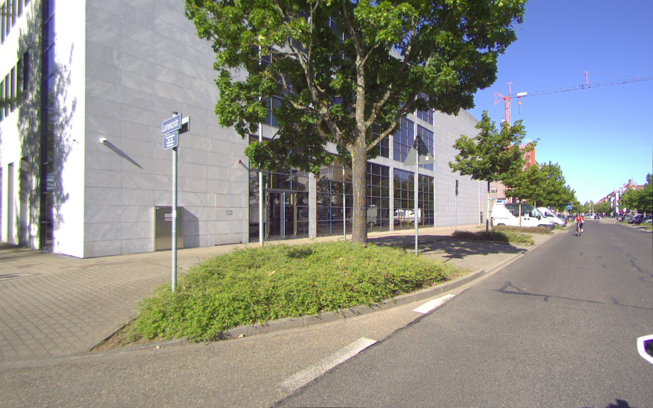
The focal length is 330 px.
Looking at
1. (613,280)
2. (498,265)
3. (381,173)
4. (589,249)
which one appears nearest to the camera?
(613,280)

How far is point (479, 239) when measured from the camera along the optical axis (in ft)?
60.2

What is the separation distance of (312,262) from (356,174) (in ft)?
9.29

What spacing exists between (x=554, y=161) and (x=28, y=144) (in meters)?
52.7

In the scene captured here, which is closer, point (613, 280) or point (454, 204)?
point (613, 280)

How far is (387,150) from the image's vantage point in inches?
1128

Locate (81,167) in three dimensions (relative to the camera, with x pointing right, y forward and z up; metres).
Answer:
(-8.29, 11.20, 1.24)

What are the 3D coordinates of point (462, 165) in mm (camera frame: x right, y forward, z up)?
(7493, 18839, 2205)

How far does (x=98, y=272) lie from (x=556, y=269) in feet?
38.7

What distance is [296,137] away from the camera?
450 inches

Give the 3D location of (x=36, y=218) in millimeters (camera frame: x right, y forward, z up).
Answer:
(-12832, 14684, -518)

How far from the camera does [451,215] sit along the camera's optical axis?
42.0 meters

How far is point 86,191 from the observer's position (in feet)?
37.0

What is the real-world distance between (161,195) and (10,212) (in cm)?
1242

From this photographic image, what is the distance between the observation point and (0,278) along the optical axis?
7.56 m

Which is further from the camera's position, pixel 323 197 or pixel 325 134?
pixel 323 197

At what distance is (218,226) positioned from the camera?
15339mm

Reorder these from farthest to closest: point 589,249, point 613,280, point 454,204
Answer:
point 454,204, point 589,249, point 613,280

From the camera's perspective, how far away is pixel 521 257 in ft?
39.7

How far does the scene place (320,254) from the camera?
7.22 metres

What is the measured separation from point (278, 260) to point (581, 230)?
27.5 metres

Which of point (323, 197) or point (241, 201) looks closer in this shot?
point (241, 201)

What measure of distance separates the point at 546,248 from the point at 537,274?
25.8ft
